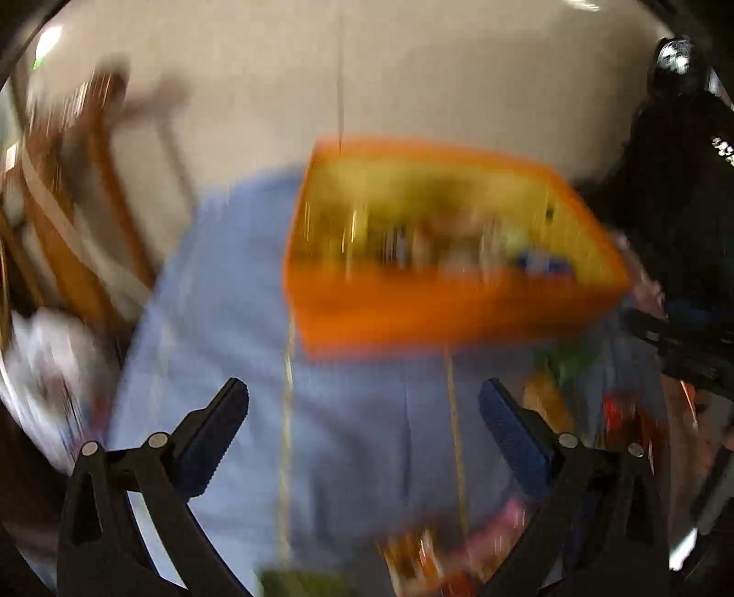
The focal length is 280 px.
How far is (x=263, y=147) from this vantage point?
40.2cm

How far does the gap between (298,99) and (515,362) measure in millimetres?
456

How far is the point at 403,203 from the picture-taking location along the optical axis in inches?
15.44

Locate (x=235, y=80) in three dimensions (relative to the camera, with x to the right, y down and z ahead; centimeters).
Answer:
(-19.7, -34.4, 29.4)

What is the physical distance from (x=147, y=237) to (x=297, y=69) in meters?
0.55

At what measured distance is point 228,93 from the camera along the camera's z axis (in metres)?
0.31

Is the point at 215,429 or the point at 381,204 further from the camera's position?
the point at 381,204

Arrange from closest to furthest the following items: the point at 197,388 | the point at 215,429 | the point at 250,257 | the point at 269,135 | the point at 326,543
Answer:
the point at 215,429, the point at 326,543, the point at 197,388, the point at 250,257, the point at 269,135

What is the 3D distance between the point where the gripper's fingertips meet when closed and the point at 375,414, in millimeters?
112

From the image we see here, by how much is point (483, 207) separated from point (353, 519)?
43.2cm

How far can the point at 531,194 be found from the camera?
35.3 cm

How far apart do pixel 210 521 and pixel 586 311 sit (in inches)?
16.46

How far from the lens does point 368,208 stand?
388mm

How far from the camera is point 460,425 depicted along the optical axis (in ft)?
0.72

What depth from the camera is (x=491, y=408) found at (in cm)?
9.3

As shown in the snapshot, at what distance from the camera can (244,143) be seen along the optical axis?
392 mm

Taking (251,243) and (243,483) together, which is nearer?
(243,483)

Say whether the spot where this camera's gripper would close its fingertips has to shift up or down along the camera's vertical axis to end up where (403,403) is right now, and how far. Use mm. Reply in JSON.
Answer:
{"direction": "down", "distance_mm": 50}

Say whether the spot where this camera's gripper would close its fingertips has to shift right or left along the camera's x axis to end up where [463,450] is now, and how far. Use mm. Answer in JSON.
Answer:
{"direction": "right", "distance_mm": 84}

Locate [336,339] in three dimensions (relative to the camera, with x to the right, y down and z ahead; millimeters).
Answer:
(-25, 31, 251)

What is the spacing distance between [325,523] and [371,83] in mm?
517

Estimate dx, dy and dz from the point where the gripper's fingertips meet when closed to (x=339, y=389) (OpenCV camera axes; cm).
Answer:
(-2.2, 3.9, 10.7)

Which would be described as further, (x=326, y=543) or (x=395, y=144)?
(x=395, y=144)

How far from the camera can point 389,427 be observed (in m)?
0.22

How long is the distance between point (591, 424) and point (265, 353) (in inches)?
13.70

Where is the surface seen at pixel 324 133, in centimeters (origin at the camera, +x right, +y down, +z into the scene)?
(-6.4, -27.5, 38.9)

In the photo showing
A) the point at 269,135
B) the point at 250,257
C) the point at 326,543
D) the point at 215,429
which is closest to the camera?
the point at 215,429
